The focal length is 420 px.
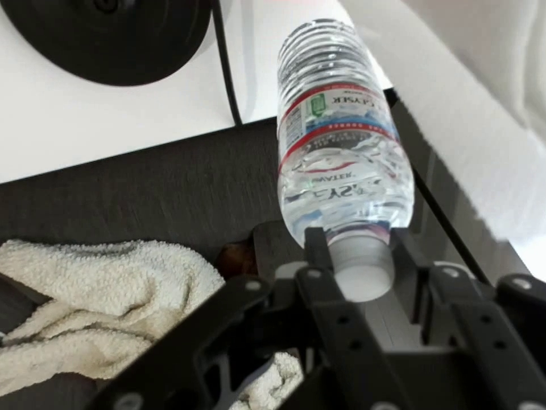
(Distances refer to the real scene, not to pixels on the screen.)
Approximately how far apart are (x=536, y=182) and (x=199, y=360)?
11.3cm

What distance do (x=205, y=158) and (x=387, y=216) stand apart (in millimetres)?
759

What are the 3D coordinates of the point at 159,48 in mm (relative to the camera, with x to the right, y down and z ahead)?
(-89, -124, 333)

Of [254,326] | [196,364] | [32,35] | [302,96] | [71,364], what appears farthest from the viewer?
[71,364]

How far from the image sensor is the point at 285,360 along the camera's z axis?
3.141 feet

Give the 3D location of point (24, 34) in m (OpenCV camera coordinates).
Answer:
(-0.181, -0.125, 0.311)

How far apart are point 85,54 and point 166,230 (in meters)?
0.630

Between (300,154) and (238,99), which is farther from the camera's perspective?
(238,99)

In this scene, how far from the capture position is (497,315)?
0.318 ft

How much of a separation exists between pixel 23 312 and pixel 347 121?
3.635 ft

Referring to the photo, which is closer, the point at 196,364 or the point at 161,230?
the point at 196,364

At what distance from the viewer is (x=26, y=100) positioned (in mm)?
369

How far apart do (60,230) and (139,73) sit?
658 mm

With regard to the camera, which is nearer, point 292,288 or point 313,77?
point 292,288

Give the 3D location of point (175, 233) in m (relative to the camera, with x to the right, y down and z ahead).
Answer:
(-0.217, 0.063, 0.935)

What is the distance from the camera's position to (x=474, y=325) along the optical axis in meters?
0.093

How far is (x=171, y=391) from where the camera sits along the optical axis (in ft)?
0.272

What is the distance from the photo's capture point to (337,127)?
188 mm

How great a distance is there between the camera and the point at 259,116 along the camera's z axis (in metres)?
0.415

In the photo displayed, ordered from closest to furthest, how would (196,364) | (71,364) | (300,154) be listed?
(196,364) → (300,154) → (71,364)

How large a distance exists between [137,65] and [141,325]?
0.817m

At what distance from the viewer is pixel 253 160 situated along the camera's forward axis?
2.977 feet

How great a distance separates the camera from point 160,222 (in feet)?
3.003
